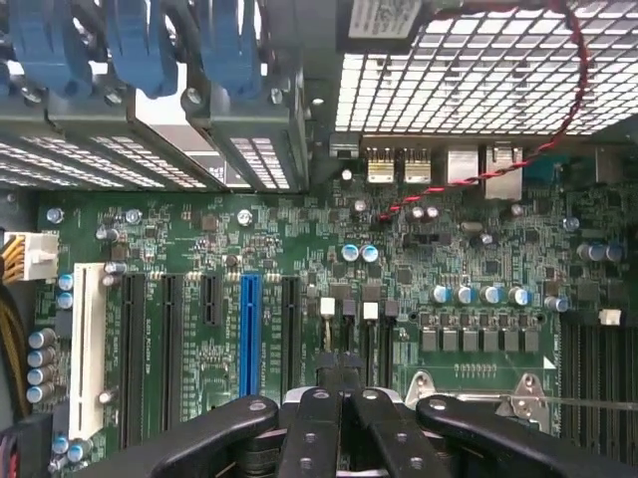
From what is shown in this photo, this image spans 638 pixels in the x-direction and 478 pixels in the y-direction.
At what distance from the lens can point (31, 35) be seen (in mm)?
77

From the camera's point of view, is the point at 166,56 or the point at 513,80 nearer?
the point at 166,56

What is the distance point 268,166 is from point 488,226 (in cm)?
12.4

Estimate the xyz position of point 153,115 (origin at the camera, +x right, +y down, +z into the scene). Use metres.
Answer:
(-0.042, -0.033, 0.100)

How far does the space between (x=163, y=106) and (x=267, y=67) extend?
2.8 centimetres

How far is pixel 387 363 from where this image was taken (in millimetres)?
199

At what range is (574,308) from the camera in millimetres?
200

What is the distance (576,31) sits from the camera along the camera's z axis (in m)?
0.085

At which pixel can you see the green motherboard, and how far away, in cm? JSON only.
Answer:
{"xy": [299, 259], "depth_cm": 20.5}

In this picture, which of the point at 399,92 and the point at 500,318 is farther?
the point at 500,318

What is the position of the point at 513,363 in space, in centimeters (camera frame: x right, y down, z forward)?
(10.1, 6.2, 20.2)

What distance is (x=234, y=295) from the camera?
20.4cm

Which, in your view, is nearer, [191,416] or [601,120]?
[601,120]

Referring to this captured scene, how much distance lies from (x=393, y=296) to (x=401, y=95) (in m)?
0.107

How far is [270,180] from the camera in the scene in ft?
0.572

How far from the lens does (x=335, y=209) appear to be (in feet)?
0.674

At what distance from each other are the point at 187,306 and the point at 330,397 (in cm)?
12.1

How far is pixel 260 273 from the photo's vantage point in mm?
204
